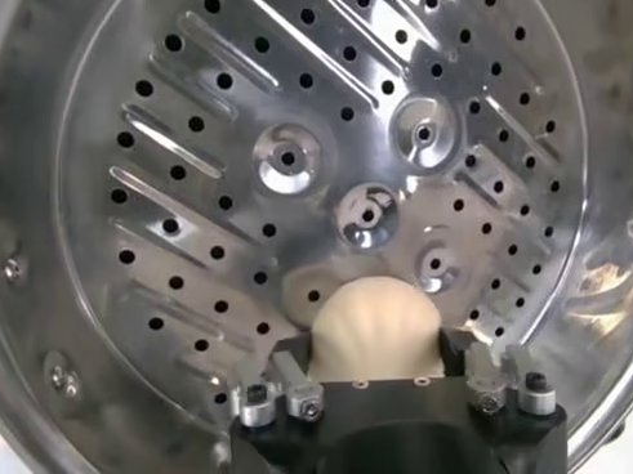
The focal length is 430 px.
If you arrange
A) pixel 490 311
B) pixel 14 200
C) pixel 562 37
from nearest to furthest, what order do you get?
pixel 14 200
pixel 562 37
pixel 490 311

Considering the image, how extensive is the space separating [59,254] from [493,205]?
216 mm

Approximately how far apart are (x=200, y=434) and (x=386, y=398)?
122 mm

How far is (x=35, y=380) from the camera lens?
0.150 m

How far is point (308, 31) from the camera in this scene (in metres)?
0.193

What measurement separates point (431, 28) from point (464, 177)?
77mm

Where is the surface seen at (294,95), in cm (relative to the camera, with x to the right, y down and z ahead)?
(-1.0, -6.5, 19.9)

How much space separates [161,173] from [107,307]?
0.067 metres

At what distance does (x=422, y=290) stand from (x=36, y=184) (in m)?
0.188

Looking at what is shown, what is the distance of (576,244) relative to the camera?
0.834 ft

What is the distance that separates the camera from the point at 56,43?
158mm

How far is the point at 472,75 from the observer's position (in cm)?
21.5

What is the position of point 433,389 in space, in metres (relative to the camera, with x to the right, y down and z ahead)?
(0.043, 0.056, 0.152)

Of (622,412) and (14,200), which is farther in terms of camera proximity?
(622,412)

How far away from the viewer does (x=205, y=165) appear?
19.8cm

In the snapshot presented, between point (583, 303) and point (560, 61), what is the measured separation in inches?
5.50

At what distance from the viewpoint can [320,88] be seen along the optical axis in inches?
7.89

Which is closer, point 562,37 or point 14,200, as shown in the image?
point 14,200

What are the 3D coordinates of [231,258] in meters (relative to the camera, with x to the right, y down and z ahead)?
(-0.041, 0.010, 0.212)

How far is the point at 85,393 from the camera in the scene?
6.98 inches

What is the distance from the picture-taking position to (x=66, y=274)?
0.186 meters

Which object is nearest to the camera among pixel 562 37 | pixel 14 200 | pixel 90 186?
pixel 14 200

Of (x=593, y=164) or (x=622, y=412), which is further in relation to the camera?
(x=593, y=164)
